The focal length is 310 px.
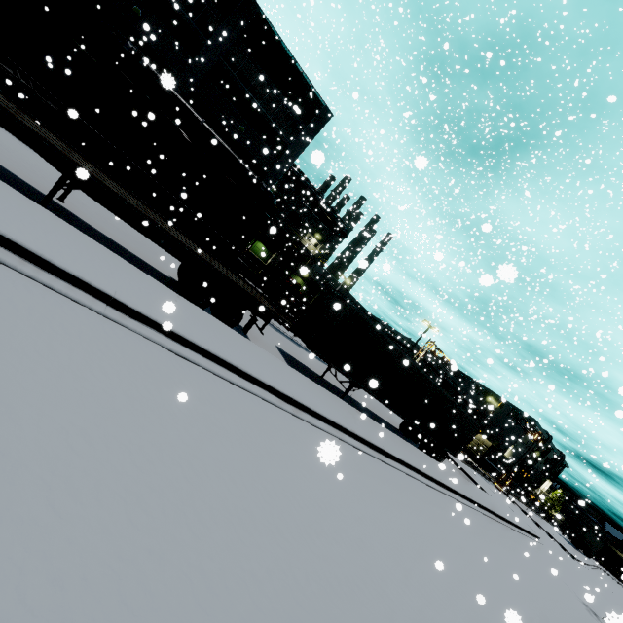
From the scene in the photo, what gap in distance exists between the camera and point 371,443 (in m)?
10.8

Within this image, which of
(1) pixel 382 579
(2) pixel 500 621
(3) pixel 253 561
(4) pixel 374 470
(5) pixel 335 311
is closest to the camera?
(3) pixel 253 561

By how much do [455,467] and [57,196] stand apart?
108 ft

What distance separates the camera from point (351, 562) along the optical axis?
4633 millimetres

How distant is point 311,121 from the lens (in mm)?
24578

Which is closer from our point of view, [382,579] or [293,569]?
[293,569]

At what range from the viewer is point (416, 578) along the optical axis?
561cm

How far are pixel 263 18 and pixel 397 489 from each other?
1108 inches

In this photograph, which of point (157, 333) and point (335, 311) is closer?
point (157, 333)

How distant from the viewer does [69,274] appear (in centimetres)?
537

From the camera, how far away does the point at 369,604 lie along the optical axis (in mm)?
4102

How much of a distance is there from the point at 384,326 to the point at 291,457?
73345 mm

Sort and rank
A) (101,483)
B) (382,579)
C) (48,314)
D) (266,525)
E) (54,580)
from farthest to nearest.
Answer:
(382,579) → (48,314) → (266,525) → (101,483) → (54,580)

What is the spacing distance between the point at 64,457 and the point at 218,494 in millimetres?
1748

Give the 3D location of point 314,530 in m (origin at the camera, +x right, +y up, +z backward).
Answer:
(0.05, -3.26, -4.64)

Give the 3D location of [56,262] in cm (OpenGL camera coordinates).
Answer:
(-428, 83, -524)

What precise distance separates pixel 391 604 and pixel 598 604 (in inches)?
1003

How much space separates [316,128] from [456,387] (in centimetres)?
6319

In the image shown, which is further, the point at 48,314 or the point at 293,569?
the point at 48,314

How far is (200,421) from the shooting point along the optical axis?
15.9 feet

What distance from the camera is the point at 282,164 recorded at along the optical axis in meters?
24.7

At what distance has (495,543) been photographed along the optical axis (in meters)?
12.8

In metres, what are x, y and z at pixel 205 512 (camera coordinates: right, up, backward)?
(-1.18, -2.24, -3.47)
